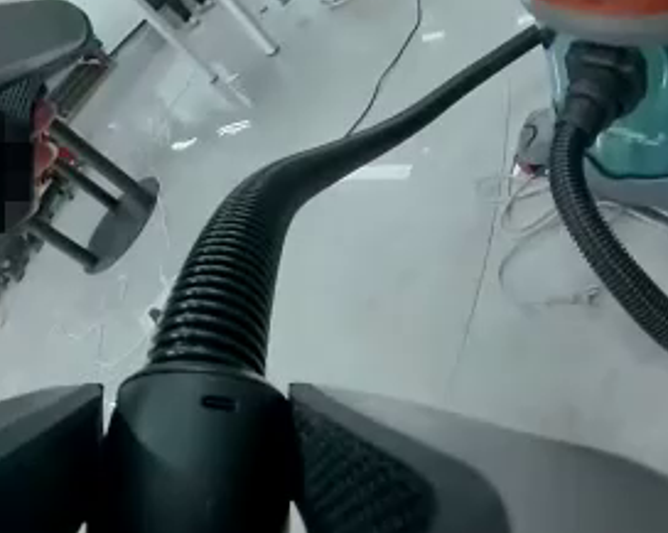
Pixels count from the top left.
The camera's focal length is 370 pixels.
So how much further back is the spot at (192, 57) than the spot at (182, 197), then (m)?
Answer: 0.39 m
Which is closest to the camera between the spot at (435, 327) and the spot at (20, 300)?
Answer: The spot at (435, 327)
depth of the spot at (20, 268)
[m]
Answer: 2.25 m
